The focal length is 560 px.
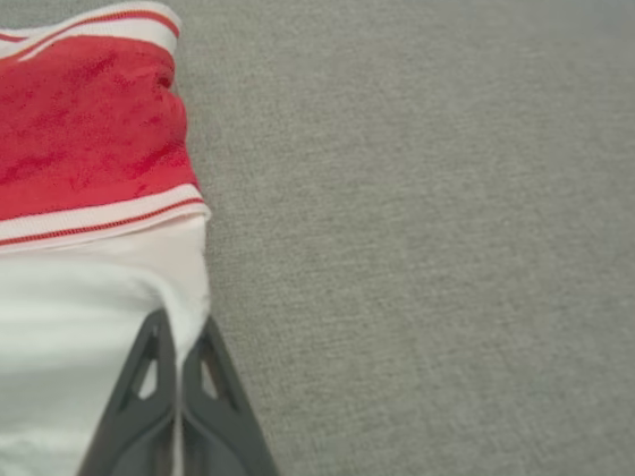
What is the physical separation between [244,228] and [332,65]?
96 millimetres

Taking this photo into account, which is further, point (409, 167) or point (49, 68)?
point (409, 167)

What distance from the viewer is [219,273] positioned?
169 mm

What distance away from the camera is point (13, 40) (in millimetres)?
214

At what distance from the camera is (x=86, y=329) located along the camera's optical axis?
0.118 m

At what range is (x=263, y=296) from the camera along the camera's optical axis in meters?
0.167

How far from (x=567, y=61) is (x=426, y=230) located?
0.123 metres

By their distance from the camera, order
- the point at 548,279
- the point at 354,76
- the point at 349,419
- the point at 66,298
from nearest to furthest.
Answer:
the point at 66,298, the point at 349,419, the point at 548,279, the point at 354,76

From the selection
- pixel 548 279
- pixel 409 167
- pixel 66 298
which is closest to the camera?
pixel 66 298

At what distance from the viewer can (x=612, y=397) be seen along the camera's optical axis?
0.169m

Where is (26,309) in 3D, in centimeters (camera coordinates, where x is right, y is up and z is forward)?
(-6.8, -1.6, 12.0)

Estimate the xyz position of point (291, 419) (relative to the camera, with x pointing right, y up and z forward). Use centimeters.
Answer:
(-0.6, -4.8, 14.7)

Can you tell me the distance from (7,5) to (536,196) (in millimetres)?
246

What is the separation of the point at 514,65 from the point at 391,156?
0.083m

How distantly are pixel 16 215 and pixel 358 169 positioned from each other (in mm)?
117

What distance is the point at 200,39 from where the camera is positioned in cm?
24.5

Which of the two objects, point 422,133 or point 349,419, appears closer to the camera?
point 349,419

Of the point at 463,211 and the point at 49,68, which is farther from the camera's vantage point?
the point at 463,211

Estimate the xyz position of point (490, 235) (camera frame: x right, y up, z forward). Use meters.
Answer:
(0.054, 0.000, 0.197)

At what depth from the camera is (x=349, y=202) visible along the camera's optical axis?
0.643ft

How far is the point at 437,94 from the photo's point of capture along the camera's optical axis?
240mm

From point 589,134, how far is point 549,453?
131 mm

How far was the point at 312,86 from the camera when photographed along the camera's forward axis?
23.2 centimetres
